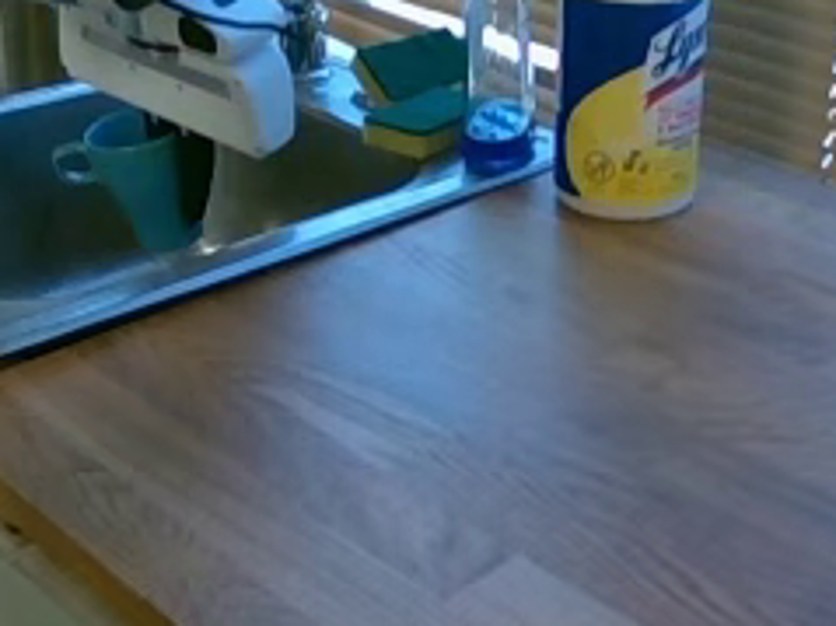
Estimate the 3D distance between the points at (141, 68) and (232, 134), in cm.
8.9
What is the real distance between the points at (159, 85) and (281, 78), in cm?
10.6
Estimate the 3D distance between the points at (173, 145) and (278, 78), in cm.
13.2
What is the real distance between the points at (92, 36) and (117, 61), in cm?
2.8
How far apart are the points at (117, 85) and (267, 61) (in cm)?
14.9
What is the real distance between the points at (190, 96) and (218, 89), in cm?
3.0
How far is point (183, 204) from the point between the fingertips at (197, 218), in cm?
2.1
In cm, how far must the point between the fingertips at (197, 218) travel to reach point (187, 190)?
3.5
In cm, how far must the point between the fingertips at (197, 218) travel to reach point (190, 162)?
6.4
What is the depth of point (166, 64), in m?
0.997
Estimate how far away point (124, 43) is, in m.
1.011
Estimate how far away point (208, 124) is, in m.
1.004
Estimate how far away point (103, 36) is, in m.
1.020
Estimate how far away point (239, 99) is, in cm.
96.9
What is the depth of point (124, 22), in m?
0.953
